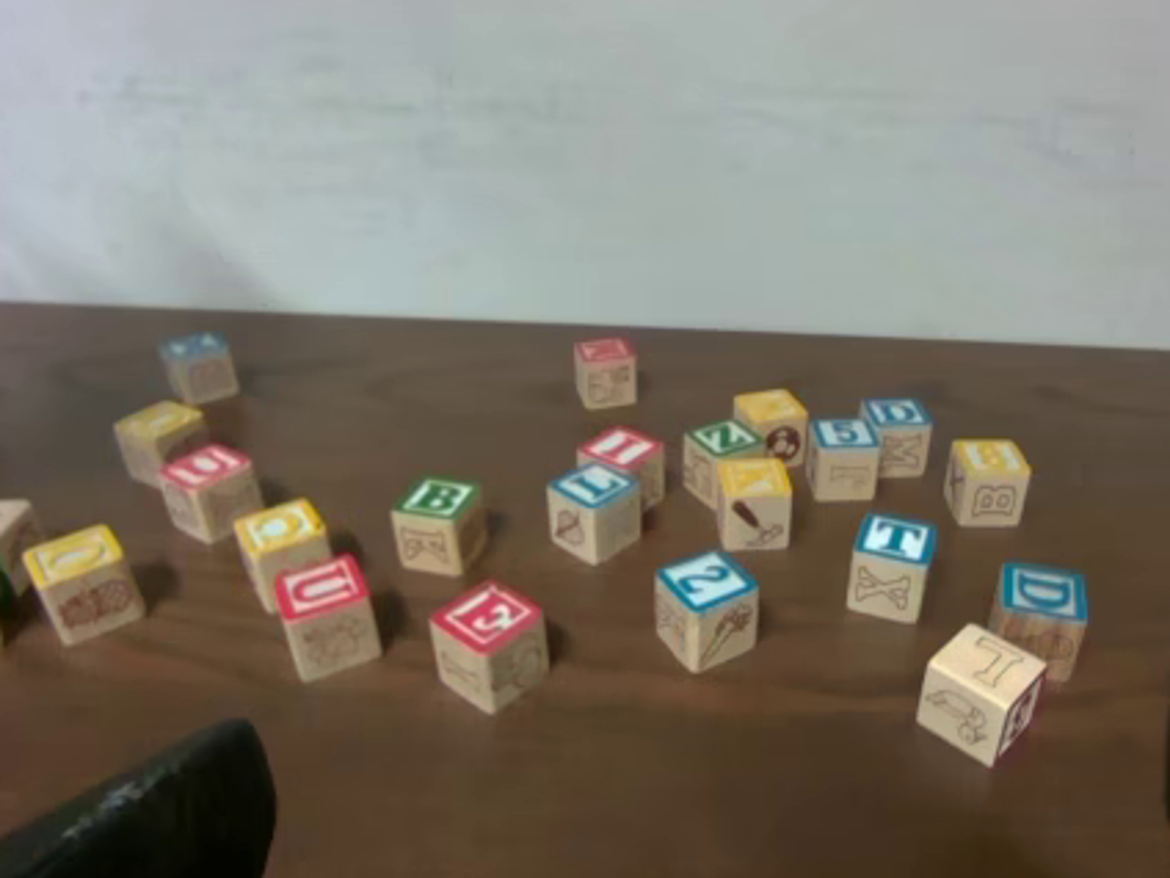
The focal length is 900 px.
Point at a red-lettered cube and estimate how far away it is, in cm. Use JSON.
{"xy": [487, 628], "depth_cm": 31.4}
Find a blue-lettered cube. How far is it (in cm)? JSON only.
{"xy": [707, 589], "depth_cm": 33.3}
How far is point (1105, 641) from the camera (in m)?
0.360
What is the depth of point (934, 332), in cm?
61.5
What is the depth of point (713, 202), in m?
0.579
